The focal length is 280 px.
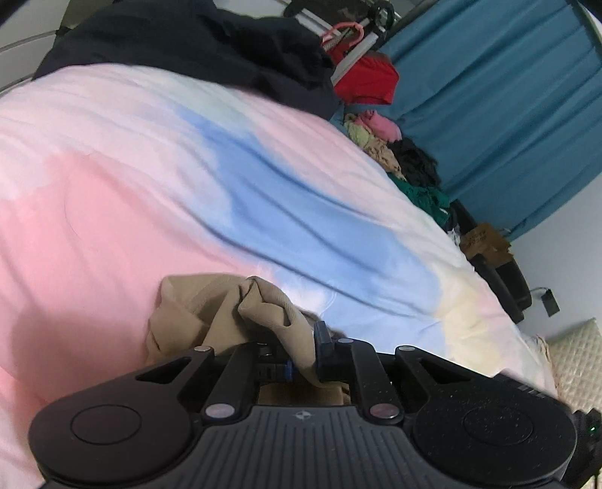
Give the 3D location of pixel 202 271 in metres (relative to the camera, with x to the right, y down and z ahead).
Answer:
(-0.074, 0.007, 0.194)

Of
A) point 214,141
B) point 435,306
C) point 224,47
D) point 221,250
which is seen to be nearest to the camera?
point 221,250

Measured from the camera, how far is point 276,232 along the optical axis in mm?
257

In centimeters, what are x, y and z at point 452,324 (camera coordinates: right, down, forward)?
(28.1, 11.9, 47.6)

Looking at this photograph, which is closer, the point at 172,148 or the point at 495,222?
the point at 172,148

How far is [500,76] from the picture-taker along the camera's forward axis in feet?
3.437

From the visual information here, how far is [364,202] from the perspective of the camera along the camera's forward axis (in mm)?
470

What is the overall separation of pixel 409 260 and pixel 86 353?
0.376 m

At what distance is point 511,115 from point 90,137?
193.6cm

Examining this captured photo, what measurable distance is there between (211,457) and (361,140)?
135.2cm

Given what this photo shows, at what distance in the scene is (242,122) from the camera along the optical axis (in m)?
0.342

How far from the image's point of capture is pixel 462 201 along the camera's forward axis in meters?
1.669

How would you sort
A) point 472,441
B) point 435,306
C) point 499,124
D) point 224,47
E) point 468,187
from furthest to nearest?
1. point 468,187
2. point 499,124
3. point 435,306
4. point 224,47
5. point 472,441

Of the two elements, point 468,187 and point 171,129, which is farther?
point 468,187

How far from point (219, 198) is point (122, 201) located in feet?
0.281

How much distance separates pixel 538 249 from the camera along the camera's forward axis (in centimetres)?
154.2

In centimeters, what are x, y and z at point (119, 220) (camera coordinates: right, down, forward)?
(-12.8, -2.9, 16.2)

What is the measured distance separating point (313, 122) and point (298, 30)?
0.195m

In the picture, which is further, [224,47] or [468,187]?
[468,187]

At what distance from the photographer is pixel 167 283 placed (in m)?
0.161

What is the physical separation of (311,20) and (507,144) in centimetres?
141.3

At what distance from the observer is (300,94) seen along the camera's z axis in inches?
17.40

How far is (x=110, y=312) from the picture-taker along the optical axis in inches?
5.25
